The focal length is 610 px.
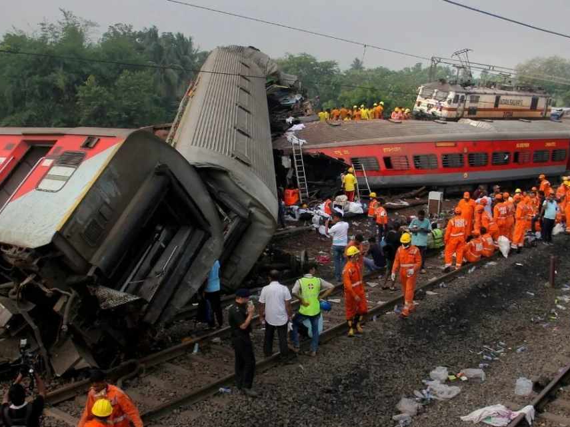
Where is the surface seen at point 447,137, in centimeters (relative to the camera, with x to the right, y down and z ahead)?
(558, -261, 2057)

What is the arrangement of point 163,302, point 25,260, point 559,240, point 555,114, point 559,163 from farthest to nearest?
point 555,114 → point 559,163 → point 559,240 → point 163,302 → point 25,260

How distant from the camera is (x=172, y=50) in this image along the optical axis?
1989 inches

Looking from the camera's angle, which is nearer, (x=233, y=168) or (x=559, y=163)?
(x=233, y=168)

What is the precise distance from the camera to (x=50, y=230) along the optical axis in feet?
21.3

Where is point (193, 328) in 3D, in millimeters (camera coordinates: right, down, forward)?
(-1411, 1774, 9421)

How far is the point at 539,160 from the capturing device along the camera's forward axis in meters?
23.6

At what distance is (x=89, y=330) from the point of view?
7109mm

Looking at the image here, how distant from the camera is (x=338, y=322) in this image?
383 inches

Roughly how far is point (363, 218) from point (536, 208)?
4.83m

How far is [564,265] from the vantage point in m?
13.5

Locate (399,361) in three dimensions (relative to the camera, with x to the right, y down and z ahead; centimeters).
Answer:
(159, 206, 836)

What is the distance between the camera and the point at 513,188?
23.9m

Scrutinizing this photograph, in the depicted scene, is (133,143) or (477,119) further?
(477,119)

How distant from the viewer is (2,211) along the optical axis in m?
7.27

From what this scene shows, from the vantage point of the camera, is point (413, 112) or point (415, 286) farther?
point (413, 112)

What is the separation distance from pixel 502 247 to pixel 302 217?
5.49m

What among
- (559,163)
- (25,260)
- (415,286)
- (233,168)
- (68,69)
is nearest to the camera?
(25,260)

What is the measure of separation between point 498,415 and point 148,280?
4.51m

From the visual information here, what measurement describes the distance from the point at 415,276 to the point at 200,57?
164 feet

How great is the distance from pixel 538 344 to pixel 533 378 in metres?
1.37

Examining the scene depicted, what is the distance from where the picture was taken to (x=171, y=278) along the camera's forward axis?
25.8 ft

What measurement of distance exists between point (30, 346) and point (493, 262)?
9.96 metres
